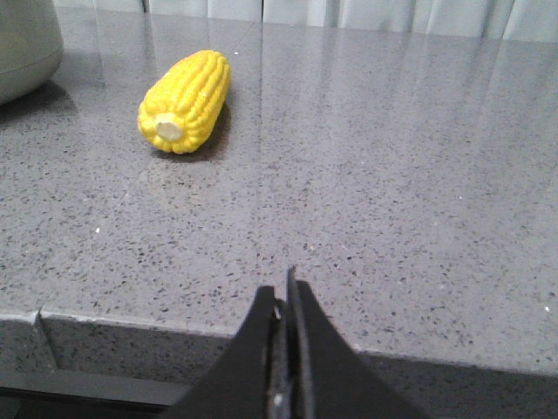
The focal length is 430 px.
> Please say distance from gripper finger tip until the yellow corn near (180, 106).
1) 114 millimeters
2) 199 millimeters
2
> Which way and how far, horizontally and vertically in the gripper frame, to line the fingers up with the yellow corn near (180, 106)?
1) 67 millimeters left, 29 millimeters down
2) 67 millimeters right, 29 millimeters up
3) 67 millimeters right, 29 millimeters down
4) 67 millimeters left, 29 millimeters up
4
